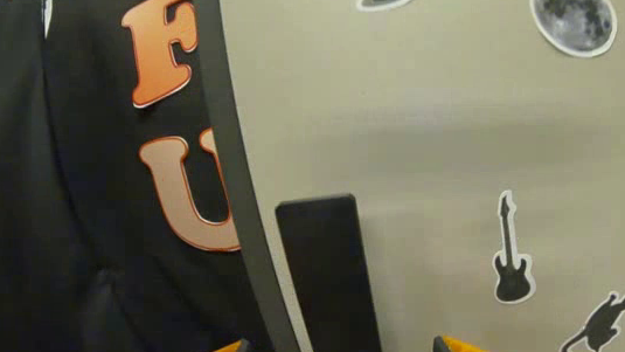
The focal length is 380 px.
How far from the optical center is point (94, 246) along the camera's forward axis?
827 mm

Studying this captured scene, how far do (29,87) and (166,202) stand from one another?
54.7cm

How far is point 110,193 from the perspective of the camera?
2.709ft

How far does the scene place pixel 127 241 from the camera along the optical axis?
83.7 centimetres

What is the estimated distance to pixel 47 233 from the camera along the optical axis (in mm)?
755

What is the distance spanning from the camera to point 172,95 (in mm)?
742

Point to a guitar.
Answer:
[506,261]

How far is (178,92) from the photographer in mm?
737

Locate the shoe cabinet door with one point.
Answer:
(493,137)

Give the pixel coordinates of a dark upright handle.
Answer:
[334, 310]

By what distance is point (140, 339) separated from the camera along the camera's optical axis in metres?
0.83

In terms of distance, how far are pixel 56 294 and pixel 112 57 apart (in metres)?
0.66

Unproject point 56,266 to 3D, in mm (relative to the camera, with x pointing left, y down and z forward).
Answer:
(625, 240, 752)

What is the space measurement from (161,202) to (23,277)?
428mm

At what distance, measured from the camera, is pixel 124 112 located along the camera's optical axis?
0.79 meters

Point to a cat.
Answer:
(602, 323)

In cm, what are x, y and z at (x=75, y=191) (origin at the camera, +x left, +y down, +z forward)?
(58.7, 3.7, 81.5)

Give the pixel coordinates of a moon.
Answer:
(573, 12)

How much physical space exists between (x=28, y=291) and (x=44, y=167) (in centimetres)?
34.8
